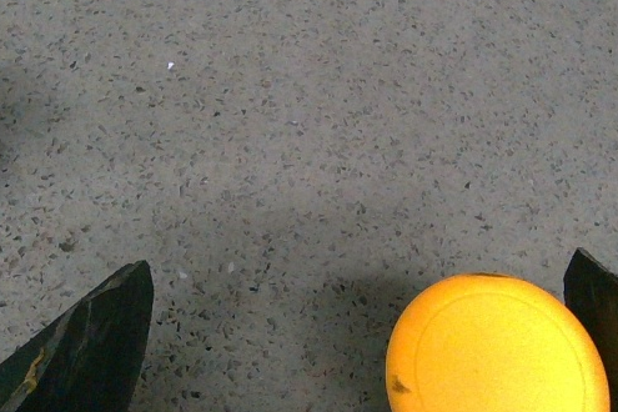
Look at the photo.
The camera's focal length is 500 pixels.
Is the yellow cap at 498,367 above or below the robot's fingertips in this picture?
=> Below.
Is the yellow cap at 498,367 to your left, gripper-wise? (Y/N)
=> N.
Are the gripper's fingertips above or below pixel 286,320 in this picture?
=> Above.
